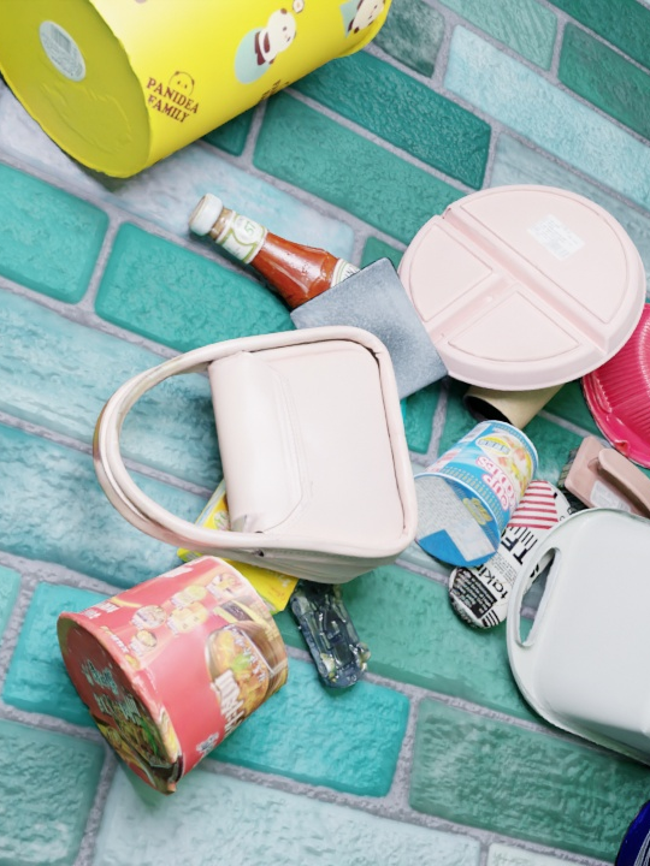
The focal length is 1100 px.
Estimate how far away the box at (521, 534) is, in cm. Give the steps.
Edges: (553, 485), (462, 621)
Physical size ≈ 14.8 cm
Size in pixels = sqrt((553 - 462)^2 + (621 - 485)^2) = 164 px
Depth = focal length * physical size / size in pixels = 1100 * 14.8 / 164 = 99.3 cm
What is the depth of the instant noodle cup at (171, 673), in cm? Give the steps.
Edges: (67, 612), (172, 793)
Physical size ≈ 14.2 cm
Size in pixels = sqrt((172 - 67)^2 + (793 - 612)^2) = 209 px
Depth = focal length * physical size / size in pixels = 1100 * 14.2 / 209 = 74.7 cm
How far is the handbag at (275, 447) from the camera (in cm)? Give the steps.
Edges: (93, 459), (411, 459)
Physical size ≈ 23.6 cm
Size in pixels = 411 - 93 = 318 px
Depth = focal length * physical size / size in pixels = 1100 * 23.6 / 318 = 81.6 cm
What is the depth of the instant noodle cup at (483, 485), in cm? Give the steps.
Edges: (481, 421), (481, 565)
Physical size ≈ 12.6 cm
Size in pixels = 565 - 421 = 144 px
Depth = focal length * physical size / size in pixels = 1100 * 12.6 / 144 = 96.2 cm
